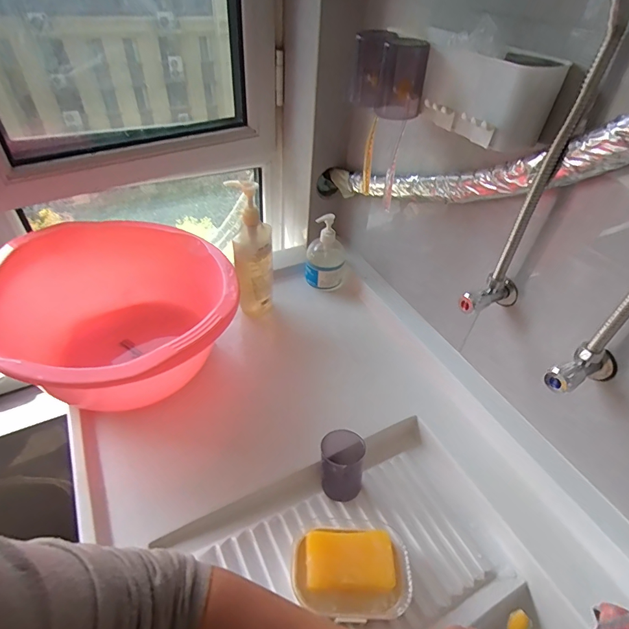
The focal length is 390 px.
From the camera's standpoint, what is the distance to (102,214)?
0.902 metres

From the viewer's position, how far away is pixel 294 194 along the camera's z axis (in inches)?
40.18

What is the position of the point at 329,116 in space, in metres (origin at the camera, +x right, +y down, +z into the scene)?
(0.028, -0.386, 0.756)

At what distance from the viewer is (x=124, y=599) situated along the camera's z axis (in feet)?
0.836

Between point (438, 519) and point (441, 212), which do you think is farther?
point (441, 212)

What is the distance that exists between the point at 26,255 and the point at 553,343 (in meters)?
0.814

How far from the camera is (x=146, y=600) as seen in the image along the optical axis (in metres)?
0.267

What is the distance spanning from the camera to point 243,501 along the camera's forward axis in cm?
54.2

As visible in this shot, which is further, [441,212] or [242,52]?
[441,212]

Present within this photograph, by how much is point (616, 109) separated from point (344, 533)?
56.4 centimetres

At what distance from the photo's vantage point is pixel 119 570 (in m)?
0.268

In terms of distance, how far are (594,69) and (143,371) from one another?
23.19 inches

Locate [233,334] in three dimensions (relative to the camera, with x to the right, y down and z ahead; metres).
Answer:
(-0.167, 0.042, 0.795)

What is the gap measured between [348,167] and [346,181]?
0.112 feet

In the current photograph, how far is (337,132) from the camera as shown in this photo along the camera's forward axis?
0.779 m

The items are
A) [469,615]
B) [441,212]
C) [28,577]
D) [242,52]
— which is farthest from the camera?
[441,212]

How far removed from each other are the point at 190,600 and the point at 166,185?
32.52 inches

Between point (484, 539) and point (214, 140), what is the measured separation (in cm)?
88.9

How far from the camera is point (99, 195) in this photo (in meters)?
0.817

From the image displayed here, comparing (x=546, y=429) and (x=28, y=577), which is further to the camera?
(x=546, y=429)

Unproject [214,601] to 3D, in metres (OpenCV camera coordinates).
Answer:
(-0.077, 0.222, 0.301)

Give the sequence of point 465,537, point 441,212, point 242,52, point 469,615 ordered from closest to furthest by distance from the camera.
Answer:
point 469,615 → point 465,537 → point 242,52 → point 441,212

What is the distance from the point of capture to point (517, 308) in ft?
1.891
